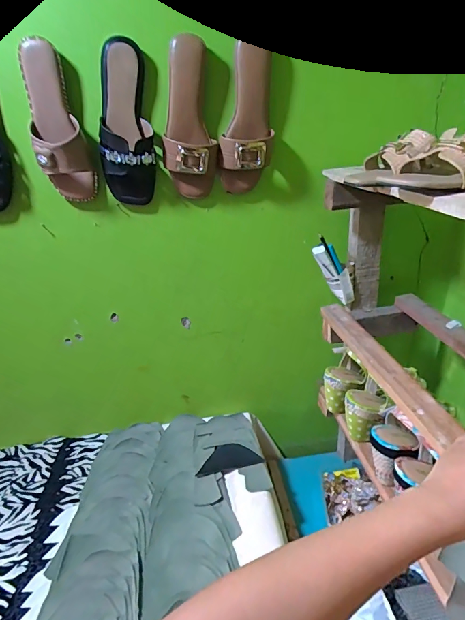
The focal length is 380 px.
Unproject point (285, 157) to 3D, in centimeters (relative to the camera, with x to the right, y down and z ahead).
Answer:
(10.2, -29.4, 74.0)

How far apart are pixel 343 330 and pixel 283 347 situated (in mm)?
241

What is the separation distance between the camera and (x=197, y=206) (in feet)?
2.501

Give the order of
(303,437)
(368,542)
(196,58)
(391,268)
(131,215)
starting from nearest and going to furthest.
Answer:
1. (368,542)
2. (196,58)
3. (131,215)
4. (391,268)
5. (303,437)

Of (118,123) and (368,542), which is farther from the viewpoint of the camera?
(118,123)

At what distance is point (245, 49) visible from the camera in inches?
25.48

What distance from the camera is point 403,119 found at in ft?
2.465

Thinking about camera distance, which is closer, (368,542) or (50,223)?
(368,542)

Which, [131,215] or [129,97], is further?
[131,215]

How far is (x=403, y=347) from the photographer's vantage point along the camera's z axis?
96.2cm

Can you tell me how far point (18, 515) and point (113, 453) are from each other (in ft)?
0.678

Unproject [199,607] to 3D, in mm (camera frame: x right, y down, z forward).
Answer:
(-21, 188, 242)

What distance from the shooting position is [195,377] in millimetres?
931

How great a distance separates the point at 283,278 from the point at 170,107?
404 mm

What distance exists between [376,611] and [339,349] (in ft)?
1.435

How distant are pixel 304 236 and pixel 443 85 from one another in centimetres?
37.3

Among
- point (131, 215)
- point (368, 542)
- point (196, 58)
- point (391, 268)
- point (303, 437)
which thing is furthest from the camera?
point (303, 437)

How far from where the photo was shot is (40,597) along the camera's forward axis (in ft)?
2.007

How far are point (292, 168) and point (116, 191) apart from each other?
0.340 m

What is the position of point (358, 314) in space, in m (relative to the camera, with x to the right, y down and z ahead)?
(0.270, 0.010, 0.826)

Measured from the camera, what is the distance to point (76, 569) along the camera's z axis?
64.0cm

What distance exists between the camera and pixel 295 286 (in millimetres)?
863

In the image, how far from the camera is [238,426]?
0.898 m
